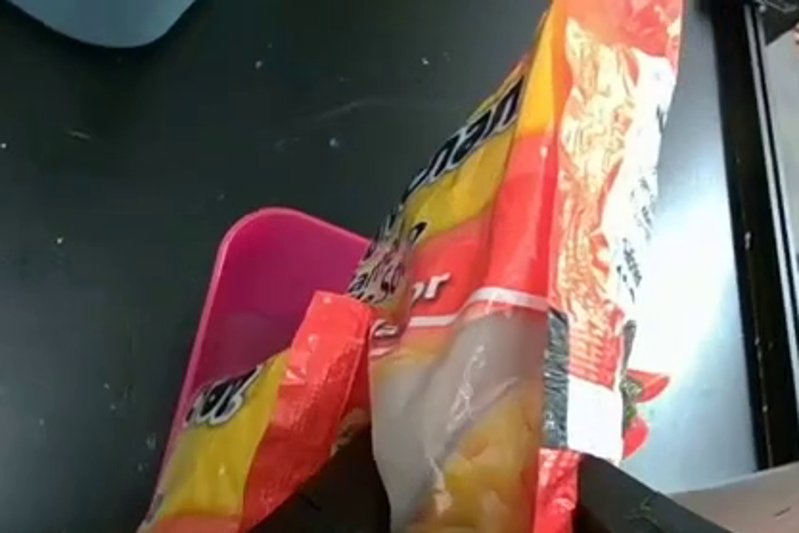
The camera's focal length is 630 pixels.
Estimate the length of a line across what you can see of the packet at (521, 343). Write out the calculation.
Actual span ≈ 3.7 cm
Edges: (370, 338), (629, 348)
Apparent span = √((629 − 370)² + (348 − 338)²) = 259 px
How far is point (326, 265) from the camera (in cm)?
19.2
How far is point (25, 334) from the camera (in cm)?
19.4
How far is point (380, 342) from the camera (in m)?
0.093
